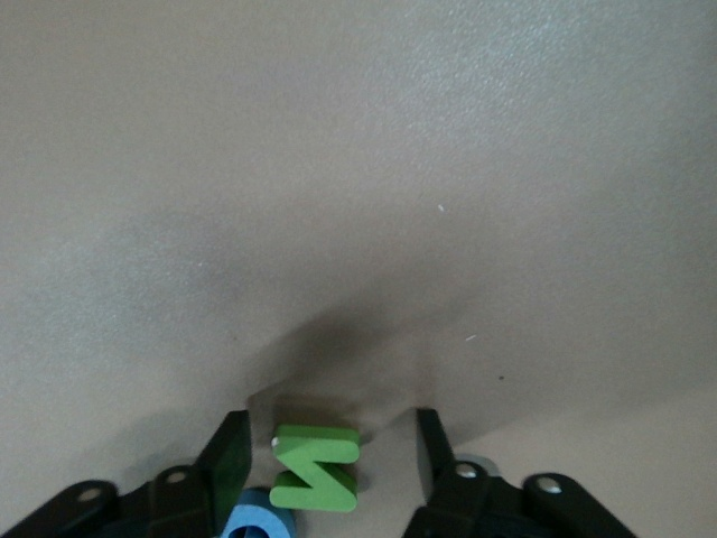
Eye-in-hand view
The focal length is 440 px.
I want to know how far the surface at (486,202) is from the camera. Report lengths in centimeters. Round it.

Approximately 14 centimeters.

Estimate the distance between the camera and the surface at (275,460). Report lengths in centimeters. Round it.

Approximately 16 centimeters.

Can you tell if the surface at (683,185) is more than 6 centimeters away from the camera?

Yes.

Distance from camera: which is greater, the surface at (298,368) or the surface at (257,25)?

The surface at (298,368).

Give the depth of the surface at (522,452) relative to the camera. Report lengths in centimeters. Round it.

Approximately 16 centimeters.

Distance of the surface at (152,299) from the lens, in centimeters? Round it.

Approximately 15 centimeters.

